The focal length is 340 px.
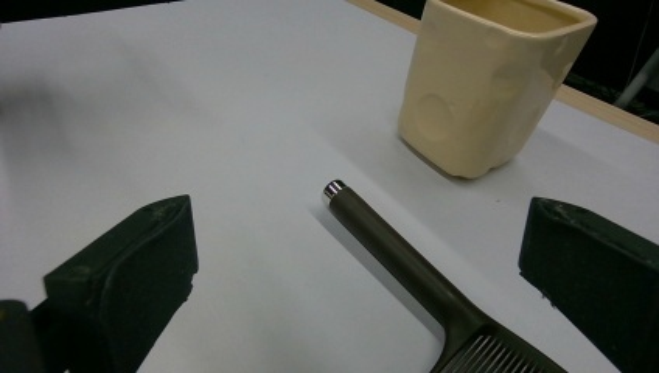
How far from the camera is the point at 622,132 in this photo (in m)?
0.31

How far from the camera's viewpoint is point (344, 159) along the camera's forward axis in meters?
0.26

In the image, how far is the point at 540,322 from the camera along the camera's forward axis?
0.18 m

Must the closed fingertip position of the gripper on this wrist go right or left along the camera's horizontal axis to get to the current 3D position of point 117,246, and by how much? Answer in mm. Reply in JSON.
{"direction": "left", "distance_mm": 47}

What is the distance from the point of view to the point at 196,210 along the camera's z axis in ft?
0.72

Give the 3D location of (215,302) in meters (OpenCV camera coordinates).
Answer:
(-0.060, 0.061, 0.177)

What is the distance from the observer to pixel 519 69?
18.3 centimetres

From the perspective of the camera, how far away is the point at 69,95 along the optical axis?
30.3 cm

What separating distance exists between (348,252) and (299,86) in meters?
0.20

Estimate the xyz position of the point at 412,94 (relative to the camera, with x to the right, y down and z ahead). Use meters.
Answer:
(0.061, -0.067, 0.245)

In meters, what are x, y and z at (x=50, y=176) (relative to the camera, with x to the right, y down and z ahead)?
(-0.194, -0.007, 0.233)

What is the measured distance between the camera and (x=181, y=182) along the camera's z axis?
236mm

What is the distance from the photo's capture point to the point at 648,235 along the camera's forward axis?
225 mm

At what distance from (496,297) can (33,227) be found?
10.84 inches

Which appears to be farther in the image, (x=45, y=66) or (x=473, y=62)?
(x=45, y=66)

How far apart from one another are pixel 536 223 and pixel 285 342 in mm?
129

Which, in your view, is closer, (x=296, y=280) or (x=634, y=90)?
(x=296, y=280)

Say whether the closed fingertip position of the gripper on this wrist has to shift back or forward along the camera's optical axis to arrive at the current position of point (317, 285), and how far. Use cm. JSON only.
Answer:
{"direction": "forward", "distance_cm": 7.5}

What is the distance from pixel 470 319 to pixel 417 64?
0.16 m

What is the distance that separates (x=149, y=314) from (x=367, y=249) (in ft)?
0.48

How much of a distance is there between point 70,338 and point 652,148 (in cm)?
40.7

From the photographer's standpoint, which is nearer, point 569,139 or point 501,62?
point 501,62

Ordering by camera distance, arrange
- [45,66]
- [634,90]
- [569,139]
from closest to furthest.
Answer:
[569,139]
[45,66]
[634,90]

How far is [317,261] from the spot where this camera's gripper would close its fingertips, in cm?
9.4

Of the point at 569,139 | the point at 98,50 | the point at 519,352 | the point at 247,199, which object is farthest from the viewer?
the point at 98,50

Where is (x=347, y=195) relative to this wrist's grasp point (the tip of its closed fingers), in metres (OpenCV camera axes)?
(0.002, -0.001, 0.095)

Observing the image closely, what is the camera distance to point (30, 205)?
8.42 inches
